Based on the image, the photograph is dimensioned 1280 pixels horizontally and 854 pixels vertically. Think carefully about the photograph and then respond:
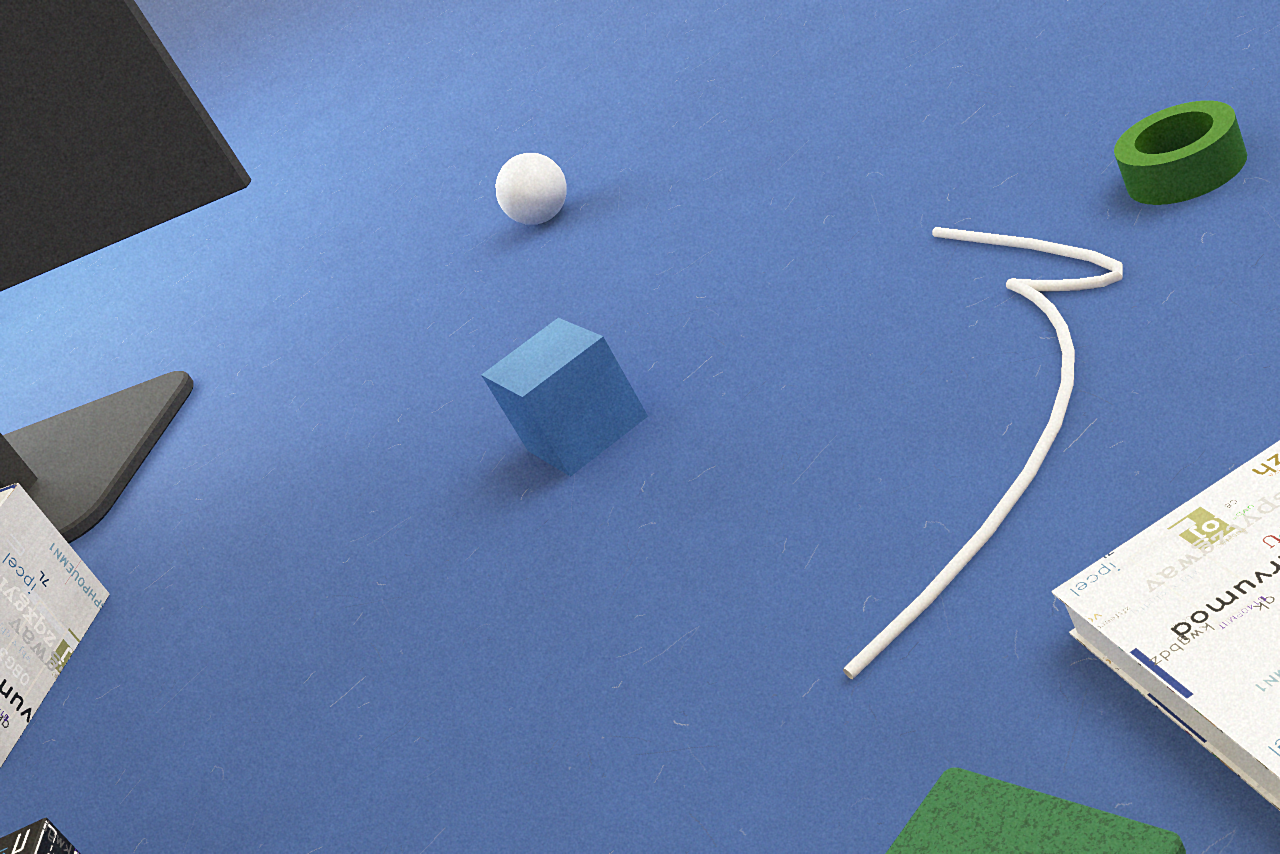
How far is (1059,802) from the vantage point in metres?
0.392

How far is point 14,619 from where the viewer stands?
74.6 centimetres

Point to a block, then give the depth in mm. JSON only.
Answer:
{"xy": [565, 395], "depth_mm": 679}

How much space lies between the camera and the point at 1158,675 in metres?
0.420

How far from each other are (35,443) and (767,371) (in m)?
0.568

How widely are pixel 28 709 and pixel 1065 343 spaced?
0.497 meters

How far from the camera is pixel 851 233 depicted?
756 millimetres

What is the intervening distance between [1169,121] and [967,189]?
0.103 metres

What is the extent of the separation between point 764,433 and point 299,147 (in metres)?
0.857

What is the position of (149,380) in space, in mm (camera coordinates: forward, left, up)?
(1027, 319, 30)

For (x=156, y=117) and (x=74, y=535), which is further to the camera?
(x=74, y=535)

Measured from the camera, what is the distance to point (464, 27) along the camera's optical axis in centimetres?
146.7

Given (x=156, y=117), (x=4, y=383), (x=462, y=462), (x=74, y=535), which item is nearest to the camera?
(x=462, y=462)

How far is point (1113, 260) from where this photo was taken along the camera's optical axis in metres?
0.621

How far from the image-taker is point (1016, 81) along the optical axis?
31.86 inches

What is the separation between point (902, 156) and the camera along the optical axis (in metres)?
0.799

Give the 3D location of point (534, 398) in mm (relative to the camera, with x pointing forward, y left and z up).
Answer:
(672, 45, 12)

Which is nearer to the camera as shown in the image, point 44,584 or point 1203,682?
point 1203,682
